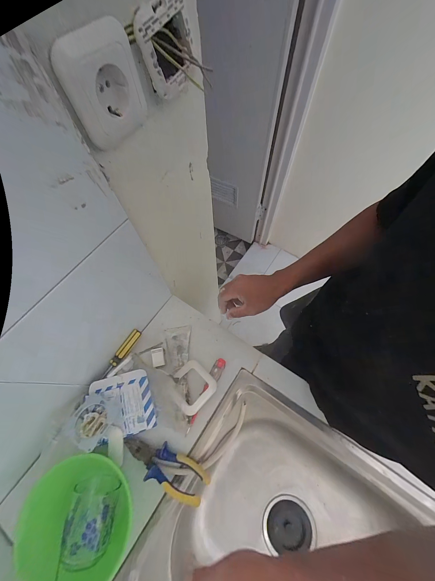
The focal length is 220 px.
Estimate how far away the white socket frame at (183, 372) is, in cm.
43.6
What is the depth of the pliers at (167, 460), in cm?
39.1
